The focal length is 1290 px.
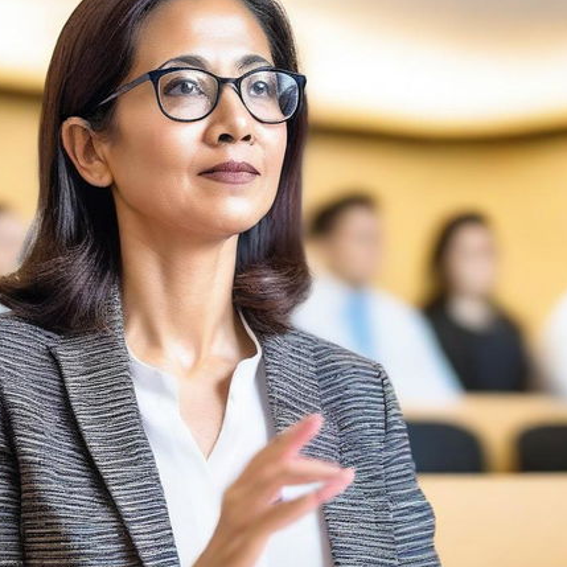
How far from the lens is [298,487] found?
974 mm

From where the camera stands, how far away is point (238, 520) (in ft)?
3.10

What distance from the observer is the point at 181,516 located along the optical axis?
1.25m

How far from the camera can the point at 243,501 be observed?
36.9 inches

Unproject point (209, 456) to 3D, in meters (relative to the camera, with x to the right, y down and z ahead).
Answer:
(-0.07, 0.17, 1.30)

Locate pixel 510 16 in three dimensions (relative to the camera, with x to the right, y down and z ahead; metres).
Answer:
(0.95, -1.12, 5.42)

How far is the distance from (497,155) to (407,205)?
1.69 feet

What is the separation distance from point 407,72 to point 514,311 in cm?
116

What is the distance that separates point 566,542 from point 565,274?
9.94 ft

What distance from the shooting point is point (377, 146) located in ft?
18.6

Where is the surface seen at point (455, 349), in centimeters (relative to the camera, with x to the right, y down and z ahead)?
(69, 27, 522)

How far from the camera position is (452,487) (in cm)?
259

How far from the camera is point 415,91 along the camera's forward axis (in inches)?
228

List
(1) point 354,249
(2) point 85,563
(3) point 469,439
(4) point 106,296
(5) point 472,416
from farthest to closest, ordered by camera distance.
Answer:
(1) point 354,249 → (5) point 472,416 → (3) point 469,439 → (4) point 106,296 → (2) point 85,563

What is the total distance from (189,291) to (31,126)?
361 cm

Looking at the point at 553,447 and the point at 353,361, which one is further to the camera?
the point at 553,447

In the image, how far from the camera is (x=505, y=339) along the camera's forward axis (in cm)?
542

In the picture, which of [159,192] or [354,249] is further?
[354,249]

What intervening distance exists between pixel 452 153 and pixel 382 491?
4.58m

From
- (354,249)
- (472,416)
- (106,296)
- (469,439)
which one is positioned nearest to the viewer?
(106,296)

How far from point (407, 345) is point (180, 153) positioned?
3.94 m

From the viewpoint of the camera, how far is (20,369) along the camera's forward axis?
1254 mm

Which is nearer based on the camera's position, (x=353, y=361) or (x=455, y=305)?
(x=353, y=361)
